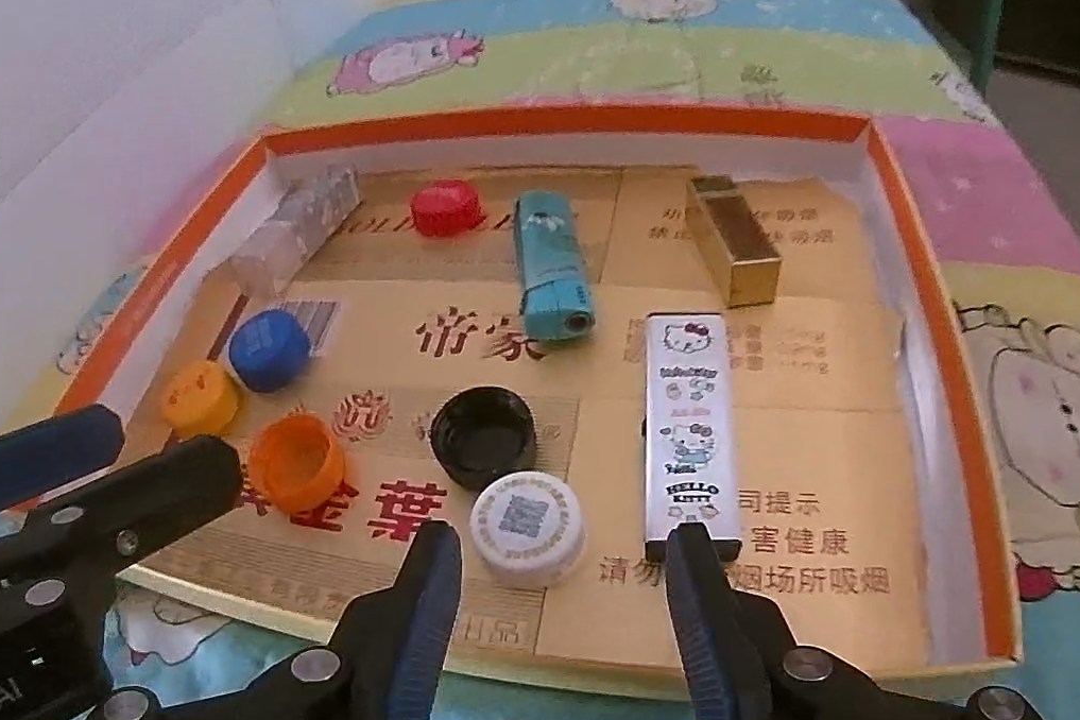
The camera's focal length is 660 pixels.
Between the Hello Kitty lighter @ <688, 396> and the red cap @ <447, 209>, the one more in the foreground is the Hello Kitty lighter.
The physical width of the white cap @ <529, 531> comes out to 2.9 centimetres.
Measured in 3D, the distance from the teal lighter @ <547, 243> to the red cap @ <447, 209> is 5.7 centimetres.
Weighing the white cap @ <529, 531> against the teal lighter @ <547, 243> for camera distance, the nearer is the white cap.
